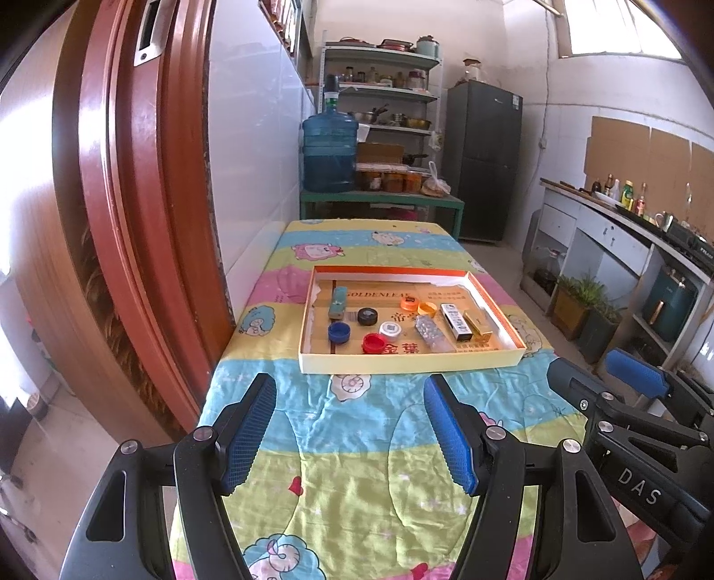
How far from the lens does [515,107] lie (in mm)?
1581

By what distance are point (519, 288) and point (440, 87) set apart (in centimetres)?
189.4

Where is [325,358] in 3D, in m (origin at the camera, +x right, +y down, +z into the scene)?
(-0.030, 0.058, 0.303)

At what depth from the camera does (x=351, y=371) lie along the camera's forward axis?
31.7 cm

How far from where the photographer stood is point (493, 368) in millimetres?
333

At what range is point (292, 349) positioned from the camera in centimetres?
35.3

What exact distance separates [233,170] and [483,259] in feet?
6.831

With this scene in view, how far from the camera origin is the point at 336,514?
18.3cm

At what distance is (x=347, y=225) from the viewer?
81.1cm

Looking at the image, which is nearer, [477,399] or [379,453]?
[379,453]

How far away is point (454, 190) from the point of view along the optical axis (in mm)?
2106

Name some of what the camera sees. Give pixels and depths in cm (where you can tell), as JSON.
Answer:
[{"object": "white box", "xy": [456, 320], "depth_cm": 39.8}, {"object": "water jug", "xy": [329, 154]}, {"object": "blue cap", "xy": [338, 331], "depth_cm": 37.4}, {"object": "black cap", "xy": [367, 316], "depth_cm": 39.8}, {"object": "shallow cardboard tray", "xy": [406, 362], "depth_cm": 31.2}, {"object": "clear blister strip", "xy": [429, 333]}]

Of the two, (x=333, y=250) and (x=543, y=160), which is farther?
(x=543, y=160)

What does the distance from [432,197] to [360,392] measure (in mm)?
1211

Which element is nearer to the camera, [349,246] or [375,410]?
[375,410]

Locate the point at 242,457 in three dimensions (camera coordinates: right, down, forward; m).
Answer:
(-0.035, 0.049, 0.075)

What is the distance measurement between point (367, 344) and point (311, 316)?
9.9 cm

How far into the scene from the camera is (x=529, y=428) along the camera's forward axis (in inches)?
9.75
